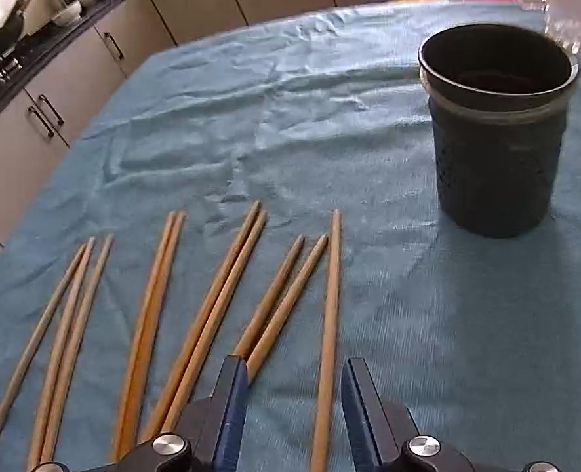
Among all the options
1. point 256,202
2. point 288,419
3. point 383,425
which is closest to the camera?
point 383,425

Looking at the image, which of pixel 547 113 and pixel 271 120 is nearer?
pixel 547 113

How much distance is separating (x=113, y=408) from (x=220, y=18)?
1.587 metres

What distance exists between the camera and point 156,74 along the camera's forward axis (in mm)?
543

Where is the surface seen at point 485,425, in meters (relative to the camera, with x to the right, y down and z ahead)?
(0.089, 0.085, 0.153)

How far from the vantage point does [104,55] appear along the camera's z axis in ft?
4.018

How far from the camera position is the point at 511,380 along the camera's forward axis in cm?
16.1

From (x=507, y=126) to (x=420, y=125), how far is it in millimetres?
143

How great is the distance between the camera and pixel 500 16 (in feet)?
1.241

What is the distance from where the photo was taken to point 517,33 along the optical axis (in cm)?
17.4

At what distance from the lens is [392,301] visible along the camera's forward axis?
0.210 meters

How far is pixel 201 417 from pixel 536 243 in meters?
0.202

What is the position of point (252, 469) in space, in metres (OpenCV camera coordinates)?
(-0.019, 0.114, 0.172)

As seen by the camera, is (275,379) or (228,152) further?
(228,152)

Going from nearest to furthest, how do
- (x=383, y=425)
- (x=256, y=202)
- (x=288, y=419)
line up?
1. (x=383, y=425)
2. (x=288, y=419)
3. (x=256, y=202)

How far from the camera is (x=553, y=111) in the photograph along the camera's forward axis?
0.142 metres

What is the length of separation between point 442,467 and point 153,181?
343mm

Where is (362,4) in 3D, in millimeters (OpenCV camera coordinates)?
(258, -846, 1278)

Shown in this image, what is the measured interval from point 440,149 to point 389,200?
62 mm

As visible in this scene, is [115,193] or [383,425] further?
[115,193]

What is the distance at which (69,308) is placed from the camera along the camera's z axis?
27.9 centimetres

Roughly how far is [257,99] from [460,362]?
311 millimetres

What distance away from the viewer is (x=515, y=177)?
175mm
